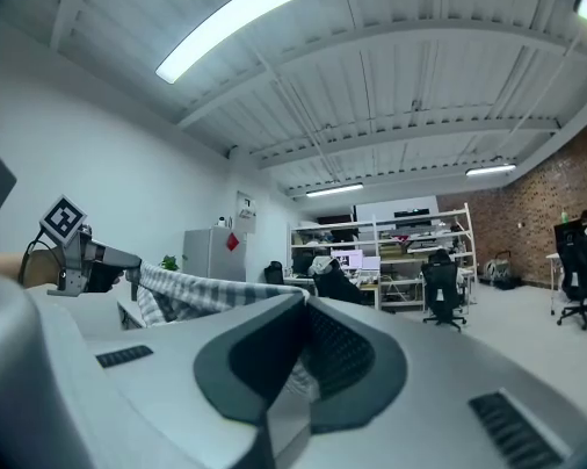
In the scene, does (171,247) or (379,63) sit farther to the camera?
(171,247)

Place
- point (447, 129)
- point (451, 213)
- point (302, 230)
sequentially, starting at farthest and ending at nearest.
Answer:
1. point (302, 230)
2. point (451, 213)
3. point (447, 129)

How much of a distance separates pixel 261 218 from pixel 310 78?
2123 millimetres

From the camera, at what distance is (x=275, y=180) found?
375.3 centimetres

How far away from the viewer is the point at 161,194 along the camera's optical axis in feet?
5.250

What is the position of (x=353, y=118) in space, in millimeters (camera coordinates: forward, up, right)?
(1814, 1435, 741)

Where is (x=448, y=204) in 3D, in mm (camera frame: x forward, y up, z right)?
(4717, 881, 5375)

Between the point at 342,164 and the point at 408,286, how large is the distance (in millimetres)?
2736

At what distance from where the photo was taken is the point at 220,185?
7.730ft

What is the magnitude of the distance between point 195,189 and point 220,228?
2.409 ft

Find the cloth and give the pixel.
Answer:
(200, 294)

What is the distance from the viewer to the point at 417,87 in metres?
1.179

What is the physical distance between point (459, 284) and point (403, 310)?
3.626 ft

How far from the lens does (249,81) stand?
1.155 meters

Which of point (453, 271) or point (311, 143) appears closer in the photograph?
point (453, 271)

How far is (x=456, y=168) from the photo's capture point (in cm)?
256.8

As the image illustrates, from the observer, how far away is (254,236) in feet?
8.826

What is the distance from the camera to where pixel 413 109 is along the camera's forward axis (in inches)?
58.82
